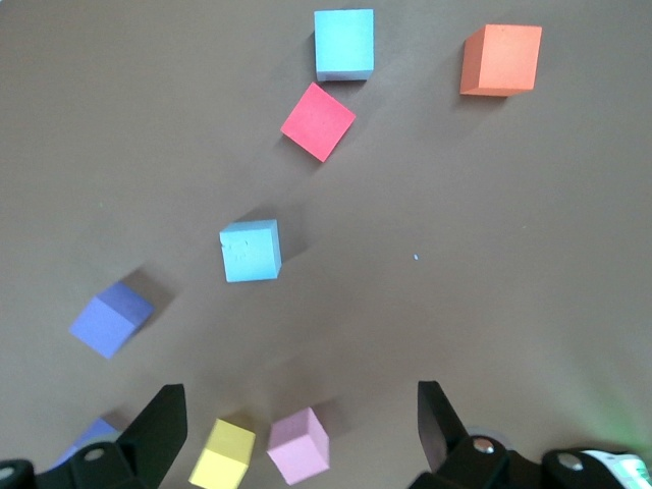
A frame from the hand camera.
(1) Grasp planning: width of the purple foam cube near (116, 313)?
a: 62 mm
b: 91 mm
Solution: a: 62 mm
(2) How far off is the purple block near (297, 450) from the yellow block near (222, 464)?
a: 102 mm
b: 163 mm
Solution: a: 102 mm
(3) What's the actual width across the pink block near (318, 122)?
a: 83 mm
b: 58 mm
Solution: b: 58 mm
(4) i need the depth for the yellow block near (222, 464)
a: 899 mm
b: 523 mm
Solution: b: 523 mm
